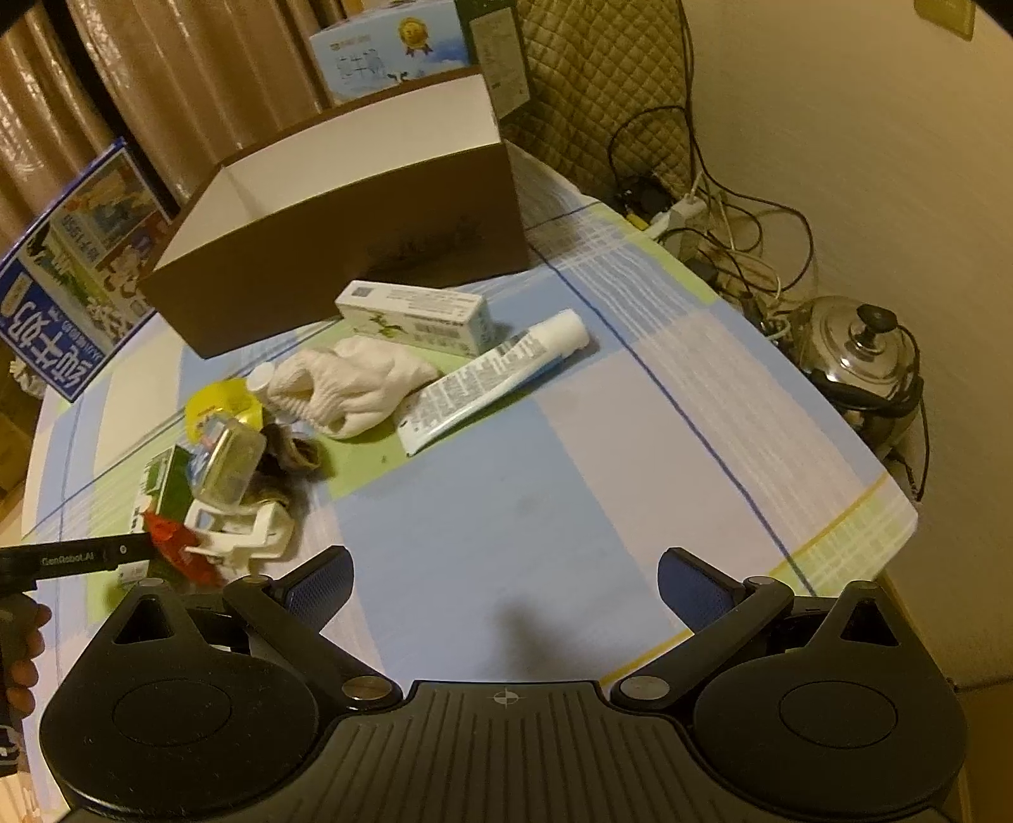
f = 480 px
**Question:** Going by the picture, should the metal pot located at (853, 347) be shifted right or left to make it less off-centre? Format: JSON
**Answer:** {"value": "left"}

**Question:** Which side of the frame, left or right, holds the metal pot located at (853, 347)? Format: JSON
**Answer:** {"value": "right"}

